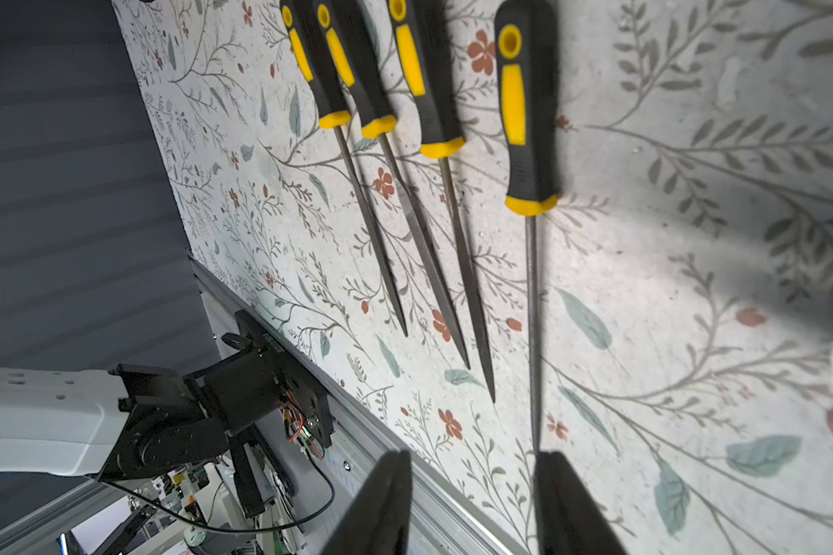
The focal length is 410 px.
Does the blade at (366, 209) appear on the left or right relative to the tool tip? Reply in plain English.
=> Measured against the claw, the blade at (366, 209) lies left.
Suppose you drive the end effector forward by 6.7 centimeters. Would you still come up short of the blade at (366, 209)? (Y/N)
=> Y.
